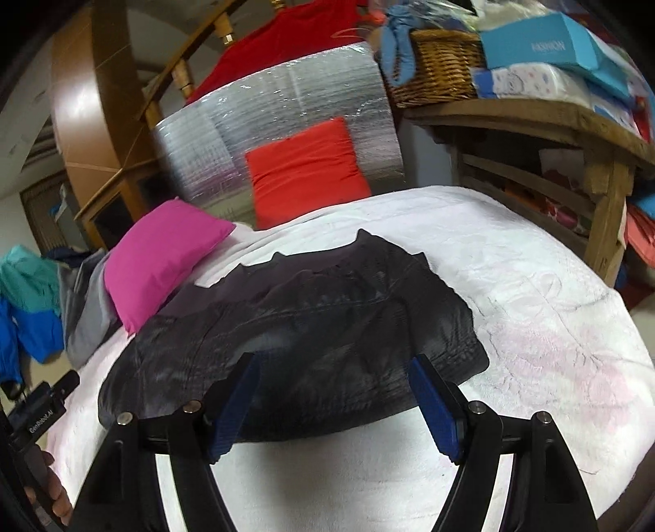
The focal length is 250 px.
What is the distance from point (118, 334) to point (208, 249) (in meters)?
0.389

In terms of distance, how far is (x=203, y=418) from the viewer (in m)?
0.067

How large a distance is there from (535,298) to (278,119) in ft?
3.295

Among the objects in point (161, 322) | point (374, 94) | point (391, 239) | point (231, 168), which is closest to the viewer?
point (161, 322)

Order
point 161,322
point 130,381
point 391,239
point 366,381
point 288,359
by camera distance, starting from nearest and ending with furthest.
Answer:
point 366,381, point 288,359, point 130,381, point 161,322, point 391,239

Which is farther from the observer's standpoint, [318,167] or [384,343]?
[318,167]

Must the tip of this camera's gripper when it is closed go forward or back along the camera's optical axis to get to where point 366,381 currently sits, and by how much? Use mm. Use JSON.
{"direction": "forward", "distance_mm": 49}

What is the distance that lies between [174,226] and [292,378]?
571mm

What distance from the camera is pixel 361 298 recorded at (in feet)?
0.861

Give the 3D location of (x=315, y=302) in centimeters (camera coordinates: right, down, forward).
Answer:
(-1.4, 1.7, 26.0)

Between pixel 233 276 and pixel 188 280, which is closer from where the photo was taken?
pixel 233 276

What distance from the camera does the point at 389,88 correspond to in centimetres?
70.4

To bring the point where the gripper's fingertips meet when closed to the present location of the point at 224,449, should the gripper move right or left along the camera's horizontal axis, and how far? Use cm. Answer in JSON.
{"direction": "left", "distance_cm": 3.6}

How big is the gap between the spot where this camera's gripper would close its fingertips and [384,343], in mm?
80

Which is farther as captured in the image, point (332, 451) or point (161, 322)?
point (161, 322)

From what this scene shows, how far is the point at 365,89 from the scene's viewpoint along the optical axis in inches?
28.61

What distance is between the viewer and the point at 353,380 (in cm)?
18.0

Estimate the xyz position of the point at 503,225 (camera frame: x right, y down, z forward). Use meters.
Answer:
(0.337, -0.116, 0.387)

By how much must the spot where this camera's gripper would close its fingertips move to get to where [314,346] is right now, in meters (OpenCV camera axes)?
(-0.014, 0.016, 0.084)

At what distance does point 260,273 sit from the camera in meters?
0.396

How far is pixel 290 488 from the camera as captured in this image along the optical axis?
15.8 centimetres

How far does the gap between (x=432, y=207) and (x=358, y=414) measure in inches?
19.66

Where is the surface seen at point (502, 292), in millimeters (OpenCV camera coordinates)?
(226, 9, 269)

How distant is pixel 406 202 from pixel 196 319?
21.45 inches

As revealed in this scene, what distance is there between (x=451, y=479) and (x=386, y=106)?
41.66 inches

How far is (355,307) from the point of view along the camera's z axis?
248mm

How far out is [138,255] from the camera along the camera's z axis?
1.656 ft
